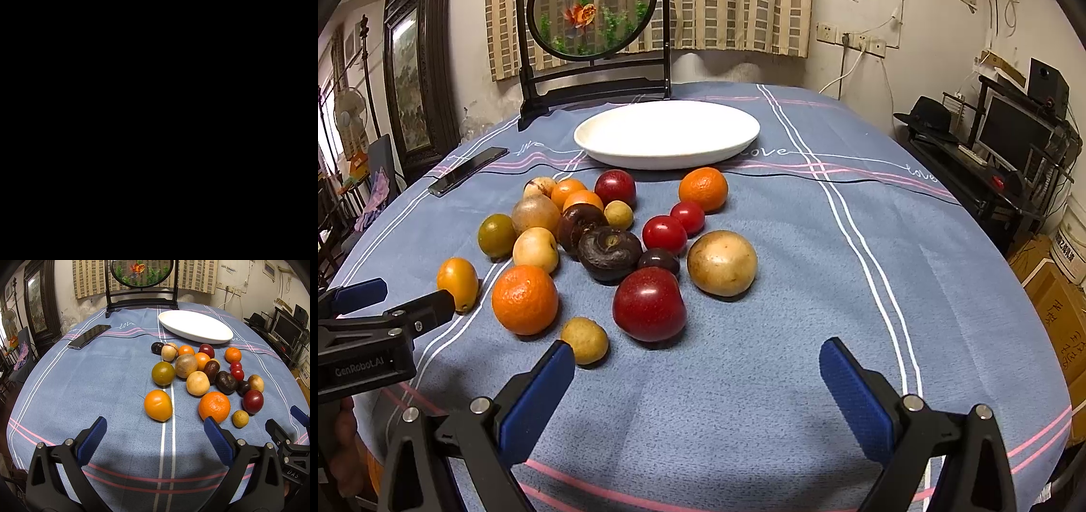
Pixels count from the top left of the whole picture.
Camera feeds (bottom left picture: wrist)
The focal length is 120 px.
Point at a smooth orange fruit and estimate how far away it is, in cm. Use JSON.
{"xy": [158, 405], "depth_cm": 14.0}
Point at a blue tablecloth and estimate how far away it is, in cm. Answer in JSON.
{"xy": [97, 380], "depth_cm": 20.7}
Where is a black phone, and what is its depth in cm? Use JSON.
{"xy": [89, 336], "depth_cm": 32.2}
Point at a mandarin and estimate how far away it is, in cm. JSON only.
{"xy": [214, 406], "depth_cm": 13.5}
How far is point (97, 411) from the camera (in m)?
0.164
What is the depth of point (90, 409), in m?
0.166
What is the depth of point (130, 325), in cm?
34.9
